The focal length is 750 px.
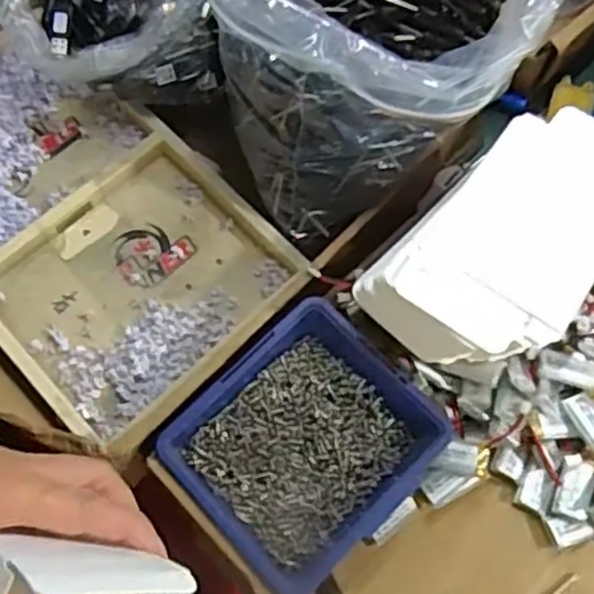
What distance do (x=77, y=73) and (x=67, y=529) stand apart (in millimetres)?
352

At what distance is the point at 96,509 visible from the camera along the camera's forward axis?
332 mm

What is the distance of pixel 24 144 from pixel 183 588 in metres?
0.392

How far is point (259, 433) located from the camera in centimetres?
48.0

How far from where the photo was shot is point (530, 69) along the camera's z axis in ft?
1.940

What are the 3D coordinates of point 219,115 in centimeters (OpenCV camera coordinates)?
(-6.4, -14.6, 58.4)

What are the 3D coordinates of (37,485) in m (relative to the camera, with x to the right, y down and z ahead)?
(-0.114, 0.081, 0.326)

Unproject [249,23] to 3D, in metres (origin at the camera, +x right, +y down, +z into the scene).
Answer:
(-0.029, -0.161, 0.425)

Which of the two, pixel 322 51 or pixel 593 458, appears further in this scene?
pixel 593 458

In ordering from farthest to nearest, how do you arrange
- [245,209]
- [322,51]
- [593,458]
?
[245,209] → [593,458] → [322,51]

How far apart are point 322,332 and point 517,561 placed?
0.188m

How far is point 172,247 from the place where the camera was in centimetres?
54.8

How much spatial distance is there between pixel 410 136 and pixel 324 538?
25.0cm

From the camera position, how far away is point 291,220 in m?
0.530

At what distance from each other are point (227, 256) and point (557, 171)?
0.233m

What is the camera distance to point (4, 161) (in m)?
0.559

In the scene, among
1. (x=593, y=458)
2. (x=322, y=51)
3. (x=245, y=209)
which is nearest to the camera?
(x=322, y=51)

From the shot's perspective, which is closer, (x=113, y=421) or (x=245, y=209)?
(x=113, y=421)

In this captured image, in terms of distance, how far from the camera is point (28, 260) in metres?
0.535

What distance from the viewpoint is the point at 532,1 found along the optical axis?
0.402m

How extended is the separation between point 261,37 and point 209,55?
0.410 ft

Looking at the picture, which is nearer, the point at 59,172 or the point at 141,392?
the point at 141,392

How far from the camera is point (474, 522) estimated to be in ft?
1.669
